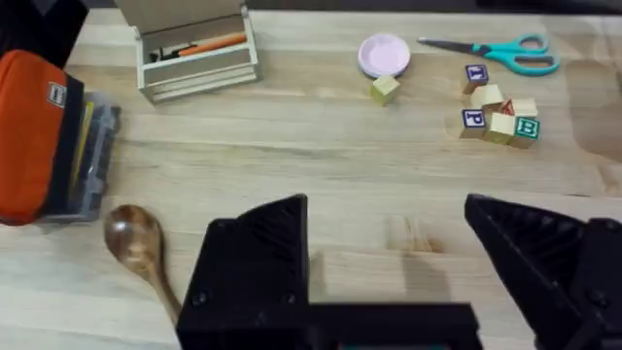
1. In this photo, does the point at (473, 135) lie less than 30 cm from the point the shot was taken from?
Nope.
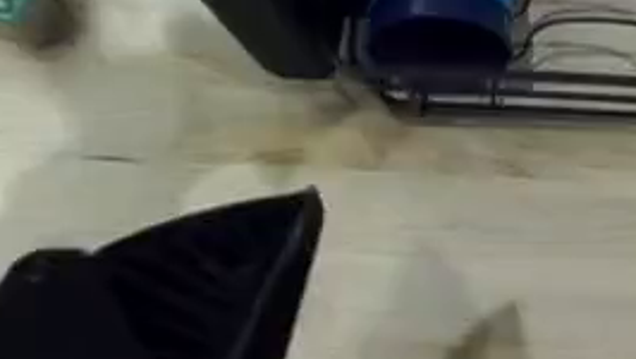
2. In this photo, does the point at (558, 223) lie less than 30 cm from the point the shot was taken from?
Nope.
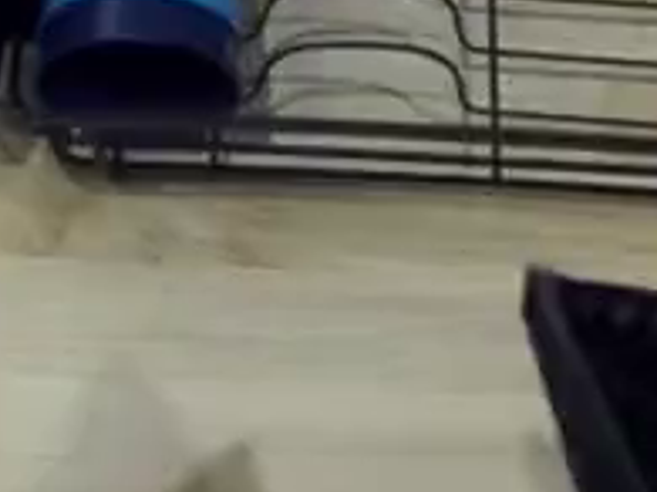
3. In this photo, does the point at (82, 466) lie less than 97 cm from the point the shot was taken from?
Yep.
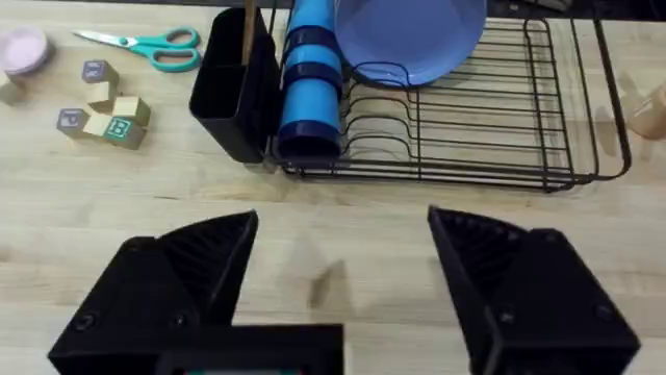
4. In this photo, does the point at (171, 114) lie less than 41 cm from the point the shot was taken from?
Nope.
